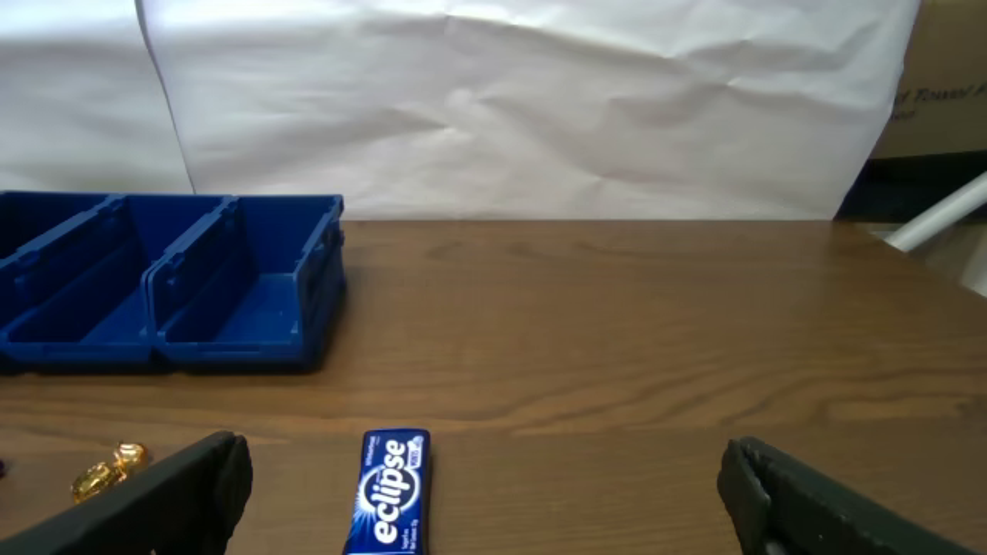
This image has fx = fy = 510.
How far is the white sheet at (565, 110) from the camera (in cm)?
57.0
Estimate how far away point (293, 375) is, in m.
0.37
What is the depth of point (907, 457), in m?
0.32
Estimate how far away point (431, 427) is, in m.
0.33
